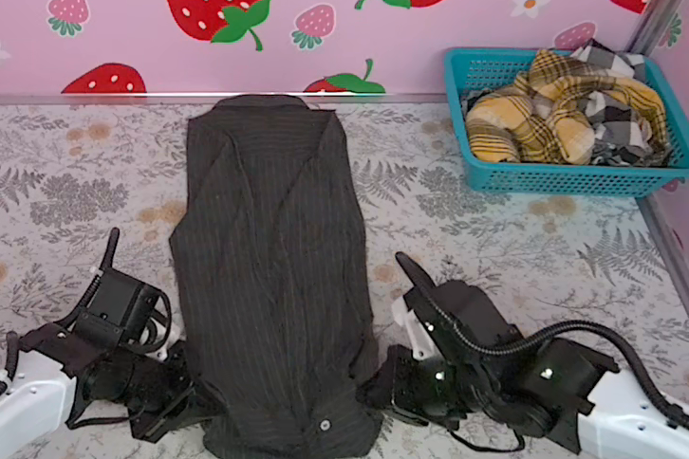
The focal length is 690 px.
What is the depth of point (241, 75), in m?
1.232
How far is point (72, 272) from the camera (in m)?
1.016
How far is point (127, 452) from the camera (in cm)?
85.7
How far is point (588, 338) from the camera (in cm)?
94.9
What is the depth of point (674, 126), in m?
1.066
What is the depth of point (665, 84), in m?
1.116
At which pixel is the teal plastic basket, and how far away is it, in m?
(682, 162), 1.042 m
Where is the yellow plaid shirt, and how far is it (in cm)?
(593, 101), 107.3 cm
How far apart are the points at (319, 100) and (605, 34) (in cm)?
49.5
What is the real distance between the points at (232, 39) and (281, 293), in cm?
45.1
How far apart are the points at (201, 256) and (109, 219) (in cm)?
16.3
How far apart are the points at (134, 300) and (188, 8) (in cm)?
58.1
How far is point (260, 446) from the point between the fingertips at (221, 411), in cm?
7.6
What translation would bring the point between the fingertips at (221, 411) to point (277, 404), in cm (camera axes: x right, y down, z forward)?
6.9, 1.1, 5.5
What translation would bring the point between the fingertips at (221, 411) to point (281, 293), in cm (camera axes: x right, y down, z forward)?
7.8, -11.0, 15.7
